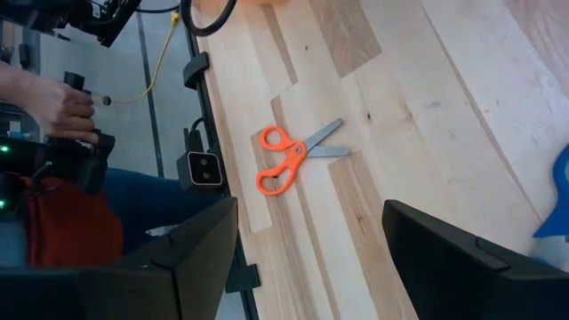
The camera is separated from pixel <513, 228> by 19.4 cm.
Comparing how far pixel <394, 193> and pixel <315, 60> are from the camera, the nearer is pixel <394, 193>.
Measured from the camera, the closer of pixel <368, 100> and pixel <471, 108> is pixel <471, 108>.
